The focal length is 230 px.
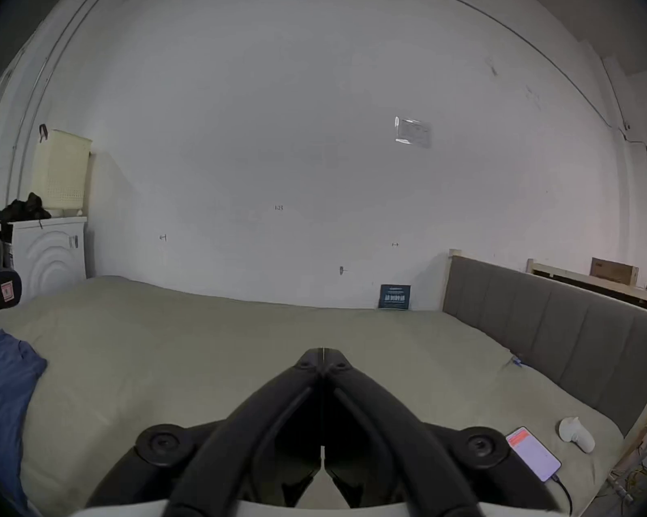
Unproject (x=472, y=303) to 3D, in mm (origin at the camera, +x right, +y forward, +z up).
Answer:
(666, 880, -207)

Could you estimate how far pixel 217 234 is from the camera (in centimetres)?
107.4

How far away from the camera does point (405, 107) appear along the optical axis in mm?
1056

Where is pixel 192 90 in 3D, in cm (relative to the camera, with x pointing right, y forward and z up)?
(-75.1, 93.9, 94.4)

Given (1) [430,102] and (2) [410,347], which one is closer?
(2) [410,347]

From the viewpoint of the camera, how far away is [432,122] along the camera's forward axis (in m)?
1.08

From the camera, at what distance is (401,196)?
3.699 ft

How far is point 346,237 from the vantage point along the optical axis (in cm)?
113.2

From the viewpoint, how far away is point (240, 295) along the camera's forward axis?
44.29 inches

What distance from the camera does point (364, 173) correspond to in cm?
109.5

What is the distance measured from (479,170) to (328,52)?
1.15 metres

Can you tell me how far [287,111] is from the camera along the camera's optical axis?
101.5cm

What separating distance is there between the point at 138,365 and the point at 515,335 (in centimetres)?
116.5

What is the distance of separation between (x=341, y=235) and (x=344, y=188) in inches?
9.30

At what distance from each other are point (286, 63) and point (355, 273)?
123.2 cm

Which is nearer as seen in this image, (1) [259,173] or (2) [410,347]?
(2) [410,347]

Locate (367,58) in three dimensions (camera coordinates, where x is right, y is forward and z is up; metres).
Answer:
(0.256, 0.990, 1.165)

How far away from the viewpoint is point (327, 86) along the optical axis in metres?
1.01

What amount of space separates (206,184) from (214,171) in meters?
0.07

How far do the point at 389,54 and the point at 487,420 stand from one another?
5.675ft
